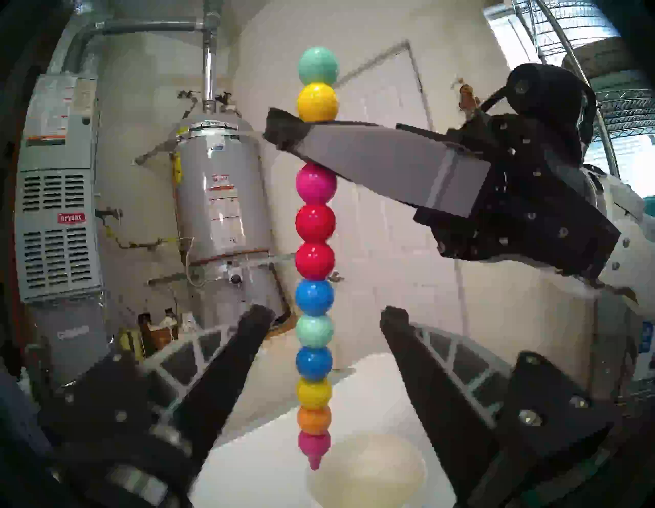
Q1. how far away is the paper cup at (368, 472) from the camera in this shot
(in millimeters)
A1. Maybe 177mm.

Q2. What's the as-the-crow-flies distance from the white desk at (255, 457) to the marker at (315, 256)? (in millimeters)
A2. I get 387mm.

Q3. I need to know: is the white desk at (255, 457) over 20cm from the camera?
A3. Yes.

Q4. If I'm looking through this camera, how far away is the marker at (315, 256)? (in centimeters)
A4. Maybe 10.1cm.

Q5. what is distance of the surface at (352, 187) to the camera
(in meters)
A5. I'd estimate 1.480m.

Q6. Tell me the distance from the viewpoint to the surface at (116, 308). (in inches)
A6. Looks like 55.5in.

